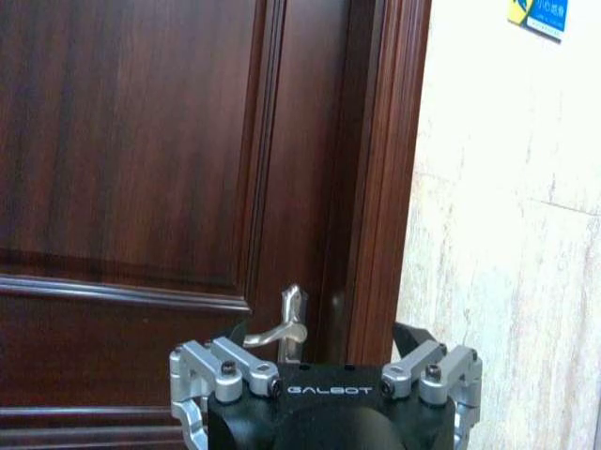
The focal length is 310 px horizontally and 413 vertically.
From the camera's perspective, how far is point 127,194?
1.446 ft

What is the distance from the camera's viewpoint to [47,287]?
0.42 m

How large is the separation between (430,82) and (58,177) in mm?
541

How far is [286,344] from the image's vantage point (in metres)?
0.49

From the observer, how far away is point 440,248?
476 millimetres

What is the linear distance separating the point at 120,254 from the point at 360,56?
42.3cm

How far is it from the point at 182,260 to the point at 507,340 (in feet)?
1.79

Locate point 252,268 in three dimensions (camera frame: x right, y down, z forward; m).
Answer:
(-0.086, 0.054, 0.494)

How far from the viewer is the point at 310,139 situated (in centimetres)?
50.7

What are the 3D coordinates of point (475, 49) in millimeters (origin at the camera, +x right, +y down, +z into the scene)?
(266, -205, 478)

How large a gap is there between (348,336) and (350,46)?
1.129ft

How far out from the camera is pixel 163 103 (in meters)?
0.45

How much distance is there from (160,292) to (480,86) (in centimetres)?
55.1

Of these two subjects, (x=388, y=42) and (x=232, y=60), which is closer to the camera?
(x=388, y=42)

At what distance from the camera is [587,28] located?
1.758ft

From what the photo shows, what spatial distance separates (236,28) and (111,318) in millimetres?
373

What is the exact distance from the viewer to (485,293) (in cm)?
50.1

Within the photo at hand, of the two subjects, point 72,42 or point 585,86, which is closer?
point 72,42

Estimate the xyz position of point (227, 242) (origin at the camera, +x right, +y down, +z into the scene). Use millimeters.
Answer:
(-123, 21, 481)

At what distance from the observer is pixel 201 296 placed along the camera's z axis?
1.551 feet

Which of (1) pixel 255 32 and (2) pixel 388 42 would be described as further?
(1) pixel 255 32
